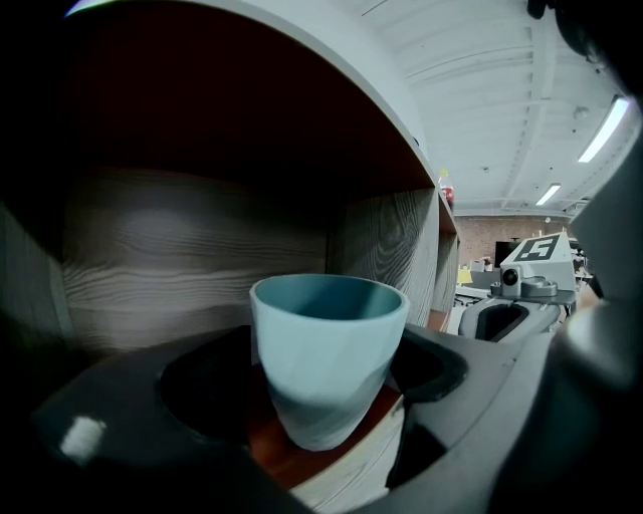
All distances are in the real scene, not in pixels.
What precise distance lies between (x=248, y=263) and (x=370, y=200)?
14.3 centimetres

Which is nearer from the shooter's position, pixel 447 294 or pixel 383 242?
pixel 383 242

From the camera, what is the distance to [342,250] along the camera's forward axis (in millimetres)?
187

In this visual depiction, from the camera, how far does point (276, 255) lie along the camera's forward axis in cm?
16.4

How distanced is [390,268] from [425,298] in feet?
0.138

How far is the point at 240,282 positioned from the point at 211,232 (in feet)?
0.183

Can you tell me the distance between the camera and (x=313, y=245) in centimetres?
19.5

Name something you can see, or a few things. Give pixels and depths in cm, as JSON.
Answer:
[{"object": "pale teal ceramic cup", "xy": [327, 381], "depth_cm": 5.3}]

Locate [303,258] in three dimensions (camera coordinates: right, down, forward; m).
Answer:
(-0.022, 0.004, 0.186)

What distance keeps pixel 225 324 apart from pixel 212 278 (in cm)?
4.9

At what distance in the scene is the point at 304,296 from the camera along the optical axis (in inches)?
4.06

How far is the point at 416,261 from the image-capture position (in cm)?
11.9

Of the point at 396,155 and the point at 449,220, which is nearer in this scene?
the point at 396,155

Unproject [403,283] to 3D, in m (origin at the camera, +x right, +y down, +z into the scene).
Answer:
(0.075, 0.026, 0.127)

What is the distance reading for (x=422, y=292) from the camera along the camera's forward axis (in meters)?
0.114

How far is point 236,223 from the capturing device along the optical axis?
0.134m

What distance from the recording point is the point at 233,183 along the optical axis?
0.127 meters

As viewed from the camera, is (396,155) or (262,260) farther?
(262,260)
